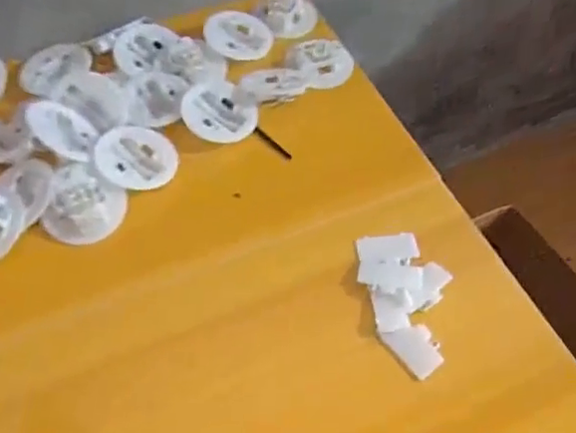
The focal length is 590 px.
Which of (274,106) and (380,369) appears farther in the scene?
(274,106)

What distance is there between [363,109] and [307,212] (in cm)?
11.8

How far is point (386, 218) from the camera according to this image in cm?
48.4

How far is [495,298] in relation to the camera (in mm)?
441

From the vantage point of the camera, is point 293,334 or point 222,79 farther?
point 222,79

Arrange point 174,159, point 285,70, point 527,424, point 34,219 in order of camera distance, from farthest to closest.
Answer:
point 285,70 → point 174,159 → point 34,219 → point 527,424

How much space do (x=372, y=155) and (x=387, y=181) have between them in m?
0.03

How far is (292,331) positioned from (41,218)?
0.21 meters

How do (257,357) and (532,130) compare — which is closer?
(257,357)

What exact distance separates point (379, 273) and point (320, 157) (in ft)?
0.41

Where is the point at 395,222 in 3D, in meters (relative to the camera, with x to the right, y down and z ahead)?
(0.088, 0.005, 0.482)

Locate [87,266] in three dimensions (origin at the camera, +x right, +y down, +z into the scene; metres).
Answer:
(-0.154, 0.039, 0.450)

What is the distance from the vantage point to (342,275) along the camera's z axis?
450 mm

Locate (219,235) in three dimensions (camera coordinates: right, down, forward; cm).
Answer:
(-5.5, 1.6, 47.6)

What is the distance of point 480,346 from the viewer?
1.382 ft

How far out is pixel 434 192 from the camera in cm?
49.7

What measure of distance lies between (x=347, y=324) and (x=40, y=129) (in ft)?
0.96

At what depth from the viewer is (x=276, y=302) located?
17.34 inches

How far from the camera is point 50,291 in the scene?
17.02 inches

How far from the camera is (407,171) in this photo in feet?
1.66

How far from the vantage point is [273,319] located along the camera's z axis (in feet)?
1.42

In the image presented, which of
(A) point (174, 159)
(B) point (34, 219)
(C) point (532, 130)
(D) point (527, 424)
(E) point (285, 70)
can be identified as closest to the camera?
(D) point (527, 424)

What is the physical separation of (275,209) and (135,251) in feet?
0.39
